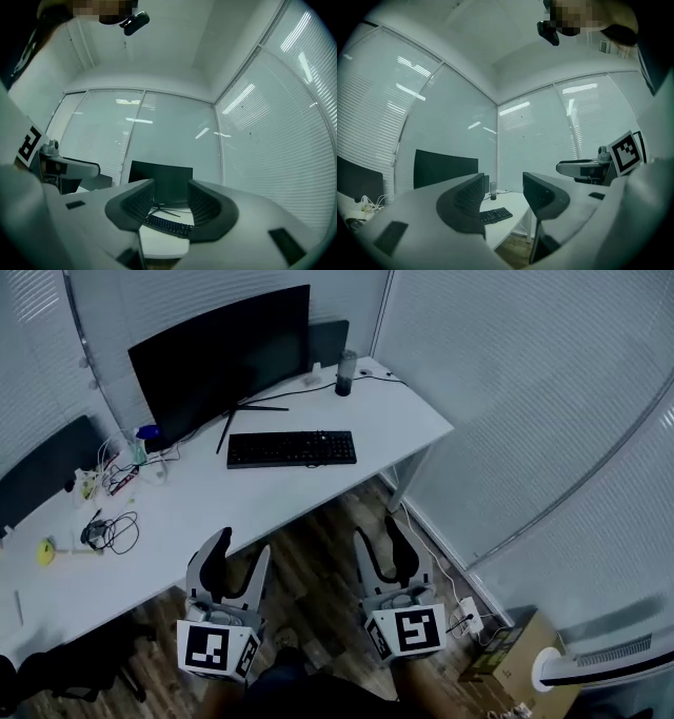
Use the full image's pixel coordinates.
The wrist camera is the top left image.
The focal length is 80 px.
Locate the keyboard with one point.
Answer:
(168, 226)

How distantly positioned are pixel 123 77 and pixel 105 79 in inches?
16.20

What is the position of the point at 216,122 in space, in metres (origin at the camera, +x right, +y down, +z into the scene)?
(0.801, -0.213, 1.293)

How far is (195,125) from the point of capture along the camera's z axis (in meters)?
1.205

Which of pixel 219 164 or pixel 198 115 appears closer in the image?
pixel 219 164

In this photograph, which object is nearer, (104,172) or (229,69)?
(104,172)

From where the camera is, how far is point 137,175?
661 mm

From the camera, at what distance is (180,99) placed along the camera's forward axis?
1.377 m

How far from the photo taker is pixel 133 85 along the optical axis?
1.343 meters

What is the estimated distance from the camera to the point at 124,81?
1368 mm

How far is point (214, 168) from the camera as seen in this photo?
0.995 metres

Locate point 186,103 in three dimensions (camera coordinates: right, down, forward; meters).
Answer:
(0.311, -0.545, 1.365)

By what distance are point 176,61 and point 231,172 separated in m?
2.734

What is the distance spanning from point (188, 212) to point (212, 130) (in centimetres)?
111.5

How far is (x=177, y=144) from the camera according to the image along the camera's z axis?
3.471ft

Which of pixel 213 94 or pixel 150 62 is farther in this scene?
pixel 150 62

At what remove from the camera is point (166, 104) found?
1.286 metres

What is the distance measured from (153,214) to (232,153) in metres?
1.097
